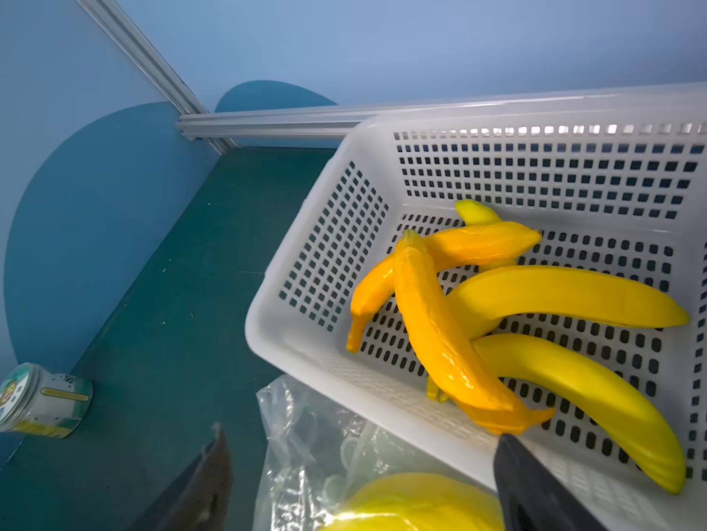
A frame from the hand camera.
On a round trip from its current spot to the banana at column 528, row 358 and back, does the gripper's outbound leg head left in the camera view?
no

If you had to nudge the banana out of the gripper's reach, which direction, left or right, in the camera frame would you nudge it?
right

